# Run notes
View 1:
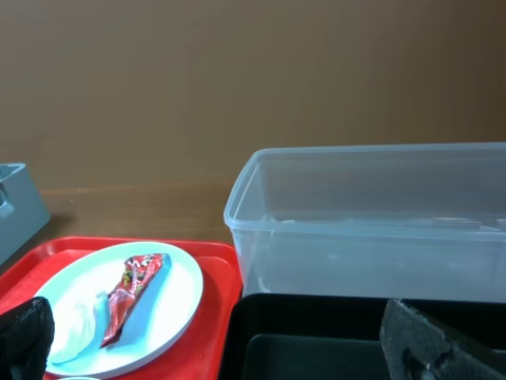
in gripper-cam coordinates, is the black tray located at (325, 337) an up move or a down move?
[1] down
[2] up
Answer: [1]
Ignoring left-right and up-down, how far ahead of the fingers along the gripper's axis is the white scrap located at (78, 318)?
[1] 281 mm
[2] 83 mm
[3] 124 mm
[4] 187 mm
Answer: [4]
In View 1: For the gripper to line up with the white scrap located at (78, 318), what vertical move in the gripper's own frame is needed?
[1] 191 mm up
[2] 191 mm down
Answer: [2]
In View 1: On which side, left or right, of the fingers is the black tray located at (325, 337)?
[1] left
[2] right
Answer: [2]
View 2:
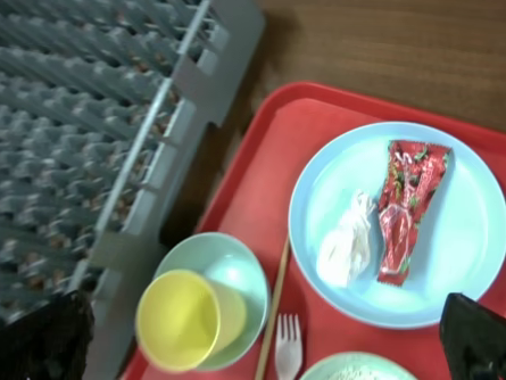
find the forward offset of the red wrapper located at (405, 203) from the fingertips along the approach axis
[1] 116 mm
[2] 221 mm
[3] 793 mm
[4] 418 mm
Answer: [2]
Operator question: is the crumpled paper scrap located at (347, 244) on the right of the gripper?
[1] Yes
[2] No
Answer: [1]
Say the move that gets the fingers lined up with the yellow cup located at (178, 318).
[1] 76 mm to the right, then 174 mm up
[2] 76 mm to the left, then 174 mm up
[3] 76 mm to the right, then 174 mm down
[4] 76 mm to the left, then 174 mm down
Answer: [4]
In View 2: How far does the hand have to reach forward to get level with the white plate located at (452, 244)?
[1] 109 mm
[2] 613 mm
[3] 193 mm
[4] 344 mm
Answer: [3]
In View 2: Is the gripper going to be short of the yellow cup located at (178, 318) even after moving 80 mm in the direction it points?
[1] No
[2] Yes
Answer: [2]
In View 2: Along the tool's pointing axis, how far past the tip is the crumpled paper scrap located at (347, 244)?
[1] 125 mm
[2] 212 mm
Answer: [2]
